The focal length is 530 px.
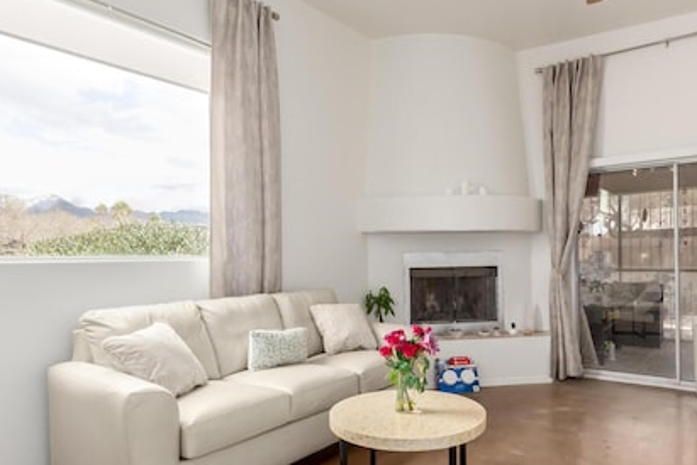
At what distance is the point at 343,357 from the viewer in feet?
11.2

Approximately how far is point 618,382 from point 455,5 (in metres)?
3.50

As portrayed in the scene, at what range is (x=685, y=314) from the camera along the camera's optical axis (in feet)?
14.0

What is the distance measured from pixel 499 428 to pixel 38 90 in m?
3.34

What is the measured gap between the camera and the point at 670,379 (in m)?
4.28

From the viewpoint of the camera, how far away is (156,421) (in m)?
2.11

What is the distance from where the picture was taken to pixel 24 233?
282 cm

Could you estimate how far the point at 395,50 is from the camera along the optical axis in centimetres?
488

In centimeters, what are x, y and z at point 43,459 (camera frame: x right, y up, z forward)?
(-150, -113, 268)

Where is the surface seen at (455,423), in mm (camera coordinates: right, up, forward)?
(455, -809, 2163)

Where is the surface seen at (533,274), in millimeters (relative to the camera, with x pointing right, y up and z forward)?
(1816, -410, 5015)

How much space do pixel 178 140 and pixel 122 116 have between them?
391mm

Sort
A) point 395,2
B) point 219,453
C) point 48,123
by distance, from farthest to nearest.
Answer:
1. point 395,2
2. point 48,123
3. point 219,453

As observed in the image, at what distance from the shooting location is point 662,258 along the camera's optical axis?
441cm

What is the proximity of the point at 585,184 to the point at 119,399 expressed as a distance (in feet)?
13.6

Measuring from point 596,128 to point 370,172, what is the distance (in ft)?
6.90

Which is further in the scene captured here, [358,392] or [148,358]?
[358,392]

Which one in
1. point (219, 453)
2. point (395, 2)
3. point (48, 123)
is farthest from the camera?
point (395, 2)

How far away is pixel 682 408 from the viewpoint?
366cm

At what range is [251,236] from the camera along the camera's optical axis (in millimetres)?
3623

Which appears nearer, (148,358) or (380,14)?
(148,358)

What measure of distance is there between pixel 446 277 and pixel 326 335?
69.2 inches
